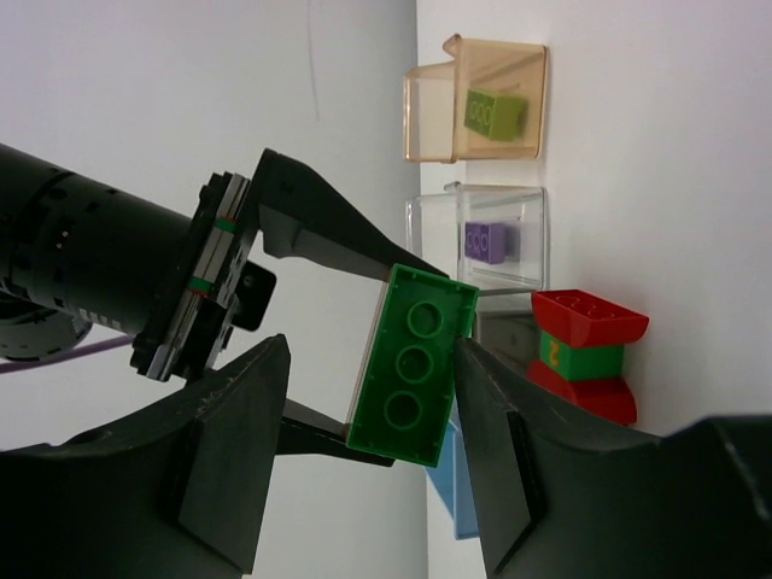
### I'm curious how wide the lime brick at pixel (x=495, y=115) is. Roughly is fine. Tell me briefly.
The lime brick at pixel (x=495, y=115): about 29 mm.

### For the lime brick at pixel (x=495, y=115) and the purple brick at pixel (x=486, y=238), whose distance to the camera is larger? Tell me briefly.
The purple brick is more distant.

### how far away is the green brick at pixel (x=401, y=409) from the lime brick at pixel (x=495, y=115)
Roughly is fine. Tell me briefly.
They're about 230 mm apart.

